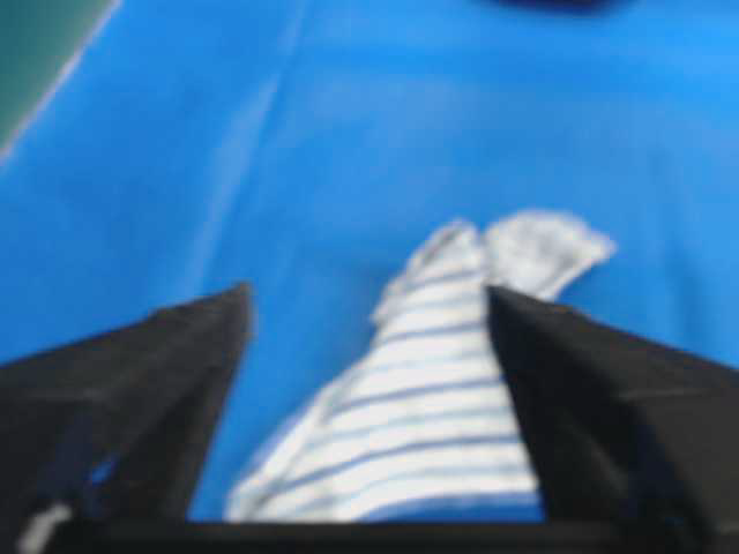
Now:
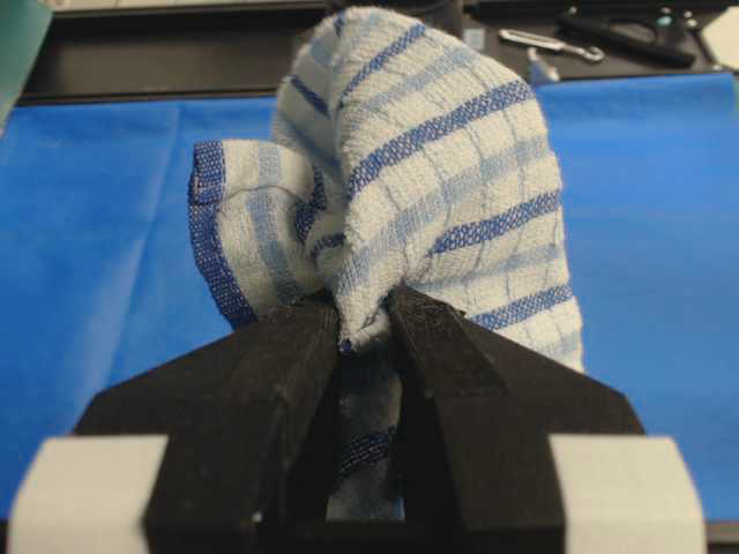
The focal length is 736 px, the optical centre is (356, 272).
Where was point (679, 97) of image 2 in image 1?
out of view
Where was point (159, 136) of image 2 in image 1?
out of view
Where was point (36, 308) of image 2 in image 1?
[173, 135]
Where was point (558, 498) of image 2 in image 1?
on the gripper
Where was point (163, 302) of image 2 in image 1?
[301, 144]
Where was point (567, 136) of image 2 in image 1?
out of view
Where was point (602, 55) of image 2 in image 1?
out of view
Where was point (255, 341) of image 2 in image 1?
on the gripper
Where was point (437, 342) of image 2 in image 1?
on the gripper
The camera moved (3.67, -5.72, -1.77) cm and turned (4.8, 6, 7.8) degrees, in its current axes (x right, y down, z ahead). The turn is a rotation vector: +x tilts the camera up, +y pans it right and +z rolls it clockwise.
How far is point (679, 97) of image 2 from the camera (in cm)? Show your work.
Match in image 1: out of view, so can't triangulate
Estimated depth ≈ 63.5 cm
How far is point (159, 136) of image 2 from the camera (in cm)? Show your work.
Match in image 1: out of view, so can't triangulate
Estimated depth ≈ 65.3 cm
